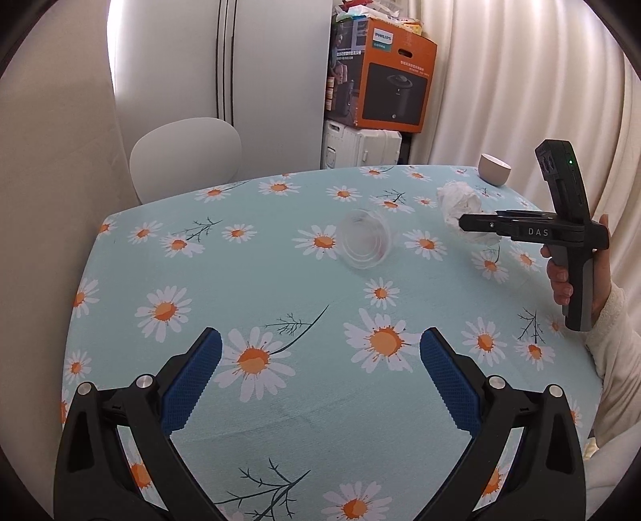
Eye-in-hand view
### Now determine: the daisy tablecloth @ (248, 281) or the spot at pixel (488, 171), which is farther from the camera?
the spot at pixel (488, 171)

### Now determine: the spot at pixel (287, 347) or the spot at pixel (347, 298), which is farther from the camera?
the spot at pixel (347, 298)

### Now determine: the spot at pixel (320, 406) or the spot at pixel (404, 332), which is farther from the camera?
the spot at pixel (404, 332)

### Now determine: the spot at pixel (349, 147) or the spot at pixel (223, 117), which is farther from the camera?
the spot at pixel (349, 147)

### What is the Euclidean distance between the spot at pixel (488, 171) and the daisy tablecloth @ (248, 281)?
about 66.5 cm

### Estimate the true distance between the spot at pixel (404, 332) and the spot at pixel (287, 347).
about 9.8 cm

